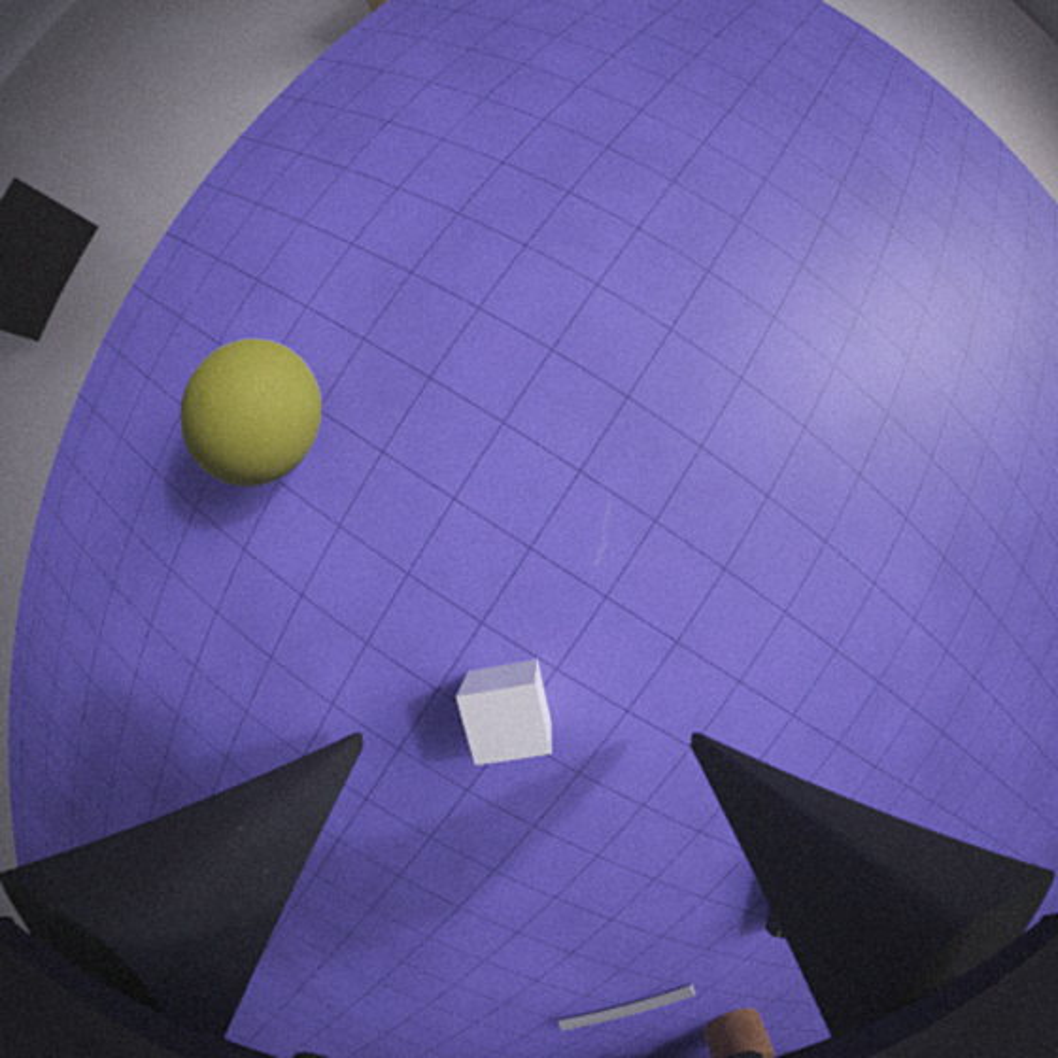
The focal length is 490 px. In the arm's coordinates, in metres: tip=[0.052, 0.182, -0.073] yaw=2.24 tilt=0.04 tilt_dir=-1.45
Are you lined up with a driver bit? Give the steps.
Driver bit: at (628, 1007)
Going straight down, the gripper lands at: (529, 717)
Gap right in the image ≈ 0.043 m
Gap up in the image ≈ -0.150 m
Image right, in the arm's axes = (cos(yaw), sin(yaw)) = (cos(2.24), sin(2.24)) = (-0.620, 0.784)
Image up, in the arm's axes = (-sin(yaw), cos(yaw)) = (-0.784, -0.620)
Move = gap right × image right + gap up × image up = 0.043 × (-0.620, 0.784) + (-0.150) × (-0.784, -0.620) = (0.091, 0.127) m
New position = tip + move = (0.052, 0.182) + (0.091, 0.127) = (0.143, 0.309) m
Length of the move = √(0.091² + 0.127²) = 0.156 m
Lined up (within 0.02 m)? 0.156 ≥ 0.02, so no
